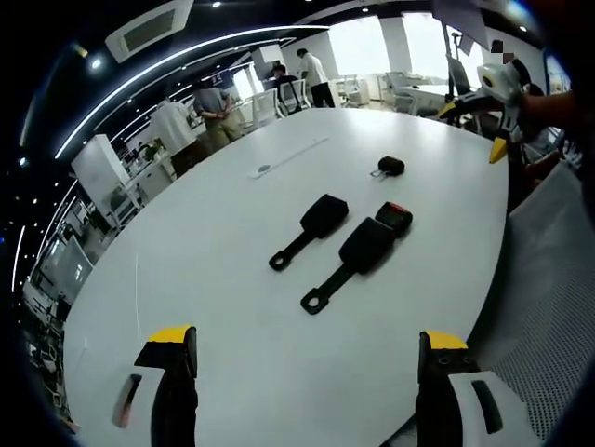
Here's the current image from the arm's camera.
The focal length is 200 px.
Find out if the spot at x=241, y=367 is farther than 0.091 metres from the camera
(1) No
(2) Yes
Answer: 2
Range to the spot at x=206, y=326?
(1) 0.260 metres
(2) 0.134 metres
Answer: 1
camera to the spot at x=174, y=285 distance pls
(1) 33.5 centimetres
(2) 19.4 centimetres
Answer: 1
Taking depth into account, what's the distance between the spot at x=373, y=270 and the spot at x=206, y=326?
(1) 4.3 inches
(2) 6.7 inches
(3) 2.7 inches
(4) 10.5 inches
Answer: 4
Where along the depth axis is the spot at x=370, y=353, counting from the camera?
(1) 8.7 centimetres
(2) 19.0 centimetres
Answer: 2
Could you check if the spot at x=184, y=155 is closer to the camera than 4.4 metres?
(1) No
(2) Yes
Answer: 2
